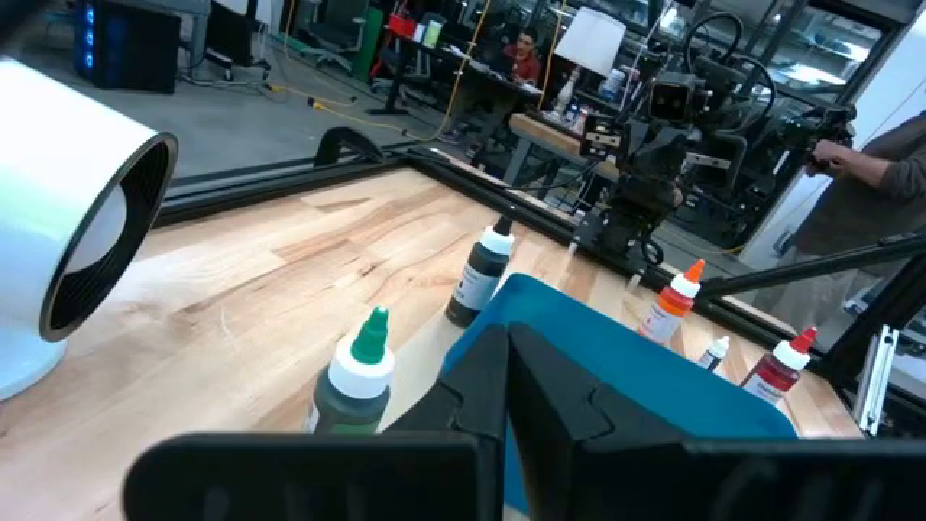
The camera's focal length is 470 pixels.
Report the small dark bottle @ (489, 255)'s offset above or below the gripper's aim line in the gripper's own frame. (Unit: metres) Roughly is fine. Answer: Shift 0.08 m down.
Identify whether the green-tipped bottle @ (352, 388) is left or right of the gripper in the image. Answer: Left for the green-tipped bottle @ (352, 388).
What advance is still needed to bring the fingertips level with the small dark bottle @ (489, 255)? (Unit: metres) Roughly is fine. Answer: Estimated 0.29 m.
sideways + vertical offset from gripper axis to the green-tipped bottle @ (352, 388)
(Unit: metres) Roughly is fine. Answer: Shift 0.06 m left and 0.06 m down.
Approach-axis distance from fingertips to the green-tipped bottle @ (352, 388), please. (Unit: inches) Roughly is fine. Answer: 3 in along the approach axis.
